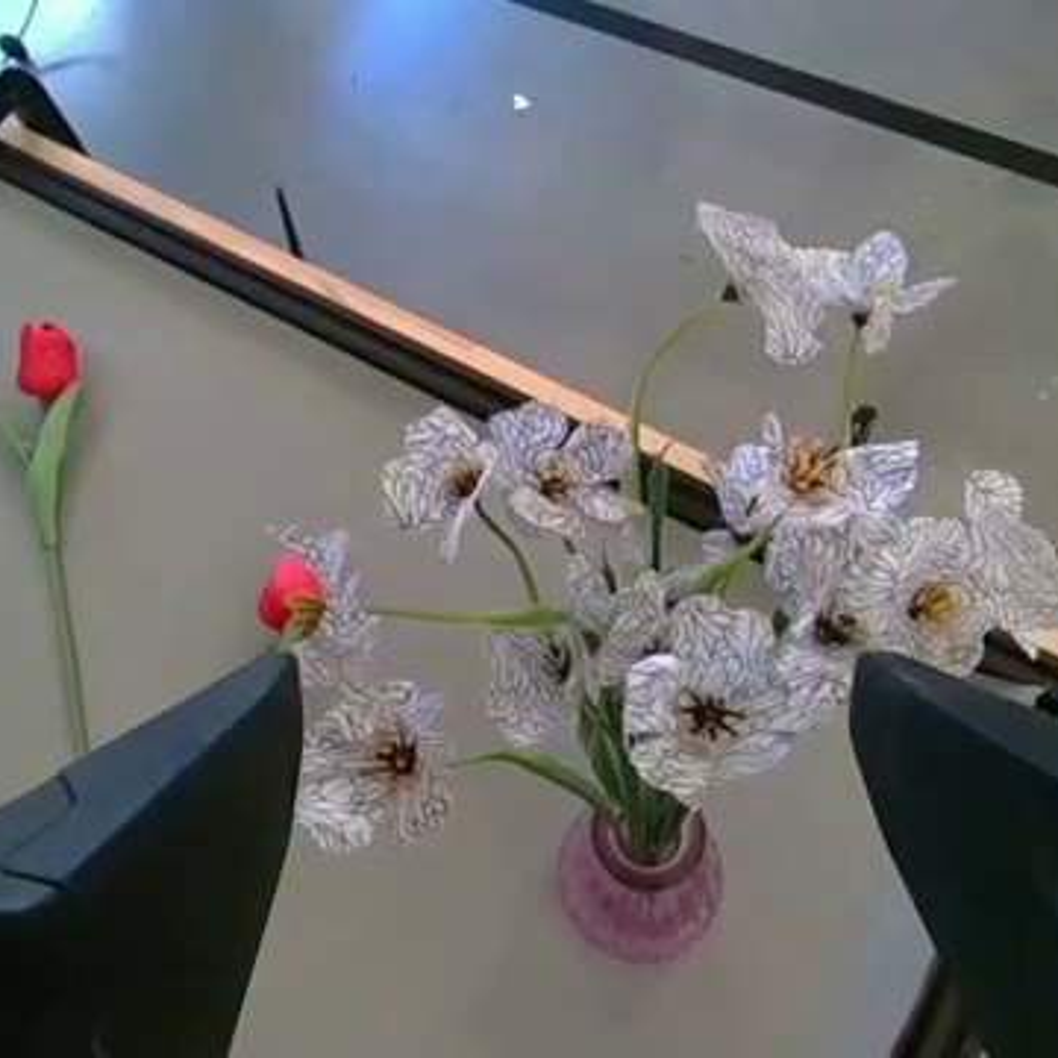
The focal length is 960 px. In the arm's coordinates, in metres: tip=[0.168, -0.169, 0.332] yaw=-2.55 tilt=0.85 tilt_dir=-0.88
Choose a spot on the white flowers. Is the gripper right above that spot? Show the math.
White flowers: at (727, 618)
Where the gripper would land: (615, 932)
Error right in the picture ≈ 0.022 m
Error up in the picture ≈ 0.030 m
Picture right, in the arm's axes = (cos(yaw), sin(yaw)) = (cos(-2.55), sin(-2.55)) = (-0.830, -0.558)
Picture up, in the arm's axes = (-sin(yaw), cos(yaw)) = (0.558, -0.830)
Move = error right × picture right + error up × picture up = 0.022 × (-0.830, -0.558) + 0.030 × (0.558, -0.830) = (-0.002, -0.037) m
New position = tip + move = (0.168, -0.169) + (-0.002, -0.037) = (0.166, -0.206) m
Distance to move = √((-0.002)² + (-0.037)²) = 0.037 m
Lined up (within 0.02 m)? 0.037 ≥ 0.02, so no
